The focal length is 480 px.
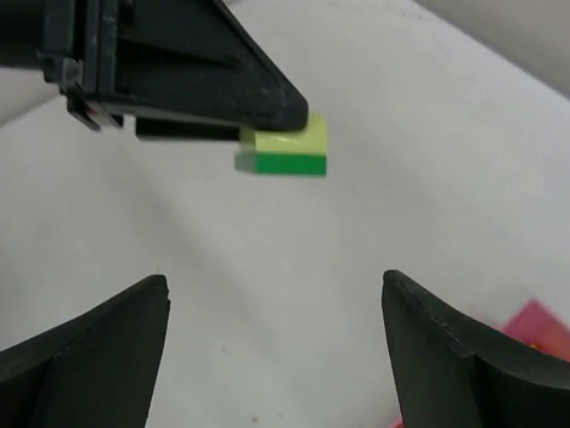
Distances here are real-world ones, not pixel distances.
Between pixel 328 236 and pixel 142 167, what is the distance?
24.9cm

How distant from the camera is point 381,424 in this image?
1.301 feet

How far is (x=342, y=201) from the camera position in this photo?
523 mm

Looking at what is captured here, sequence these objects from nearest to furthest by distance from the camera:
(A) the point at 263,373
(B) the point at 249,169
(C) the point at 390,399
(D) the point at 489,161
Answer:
1. (B) the point at 249,169
2. (C) the point at 390,399
3. (A) the point at 263,373
4. (D) the point at 489,161

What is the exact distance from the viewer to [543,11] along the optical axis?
1.811ft

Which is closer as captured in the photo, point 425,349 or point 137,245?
point 425,349

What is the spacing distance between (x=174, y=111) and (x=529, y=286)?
391 millimetres

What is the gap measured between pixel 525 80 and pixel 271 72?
0.502m

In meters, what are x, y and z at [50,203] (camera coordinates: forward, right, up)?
(0.578, -0.282, 0.012)

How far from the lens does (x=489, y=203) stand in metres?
0.497

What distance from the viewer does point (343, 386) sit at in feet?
1.372

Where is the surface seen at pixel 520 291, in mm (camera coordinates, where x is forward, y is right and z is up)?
(441, 220, -72)

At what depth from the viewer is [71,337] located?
9.4 cm

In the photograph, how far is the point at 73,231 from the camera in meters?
0.551

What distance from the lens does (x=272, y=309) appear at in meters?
0.467

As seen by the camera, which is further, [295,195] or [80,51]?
[295,195]

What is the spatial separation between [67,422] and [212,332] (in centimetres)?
39.0

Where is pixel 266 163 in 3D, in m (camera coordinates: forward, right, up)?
(0.200, -0.008, 0.021)

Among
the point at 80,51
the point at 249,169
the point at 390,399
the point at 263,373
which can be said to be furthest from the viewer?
the point at 263,373

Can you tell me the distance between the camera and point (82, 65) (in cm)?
17.2

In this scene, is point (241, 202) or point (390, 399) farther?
point (241, 202)

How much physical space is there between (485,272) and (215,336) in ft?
0.873

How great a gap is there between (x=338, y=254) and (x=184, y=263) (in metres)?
0.163
